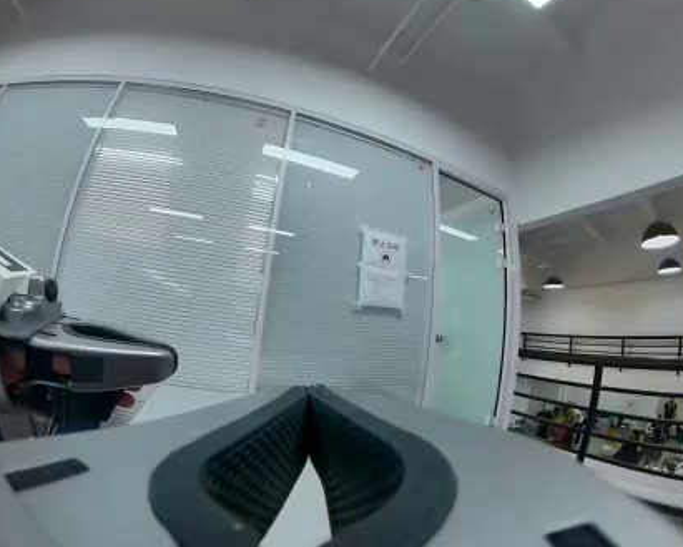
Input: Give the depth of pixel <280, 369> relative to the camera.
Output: 123 centimetres
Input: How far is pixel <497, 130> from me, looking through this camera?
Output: 232 centimetres
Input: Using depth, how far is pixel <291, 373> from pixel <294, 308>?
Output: 34 centimetres
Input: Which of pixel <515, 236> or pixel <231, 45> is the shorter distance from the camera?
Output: pixel <231, 45>
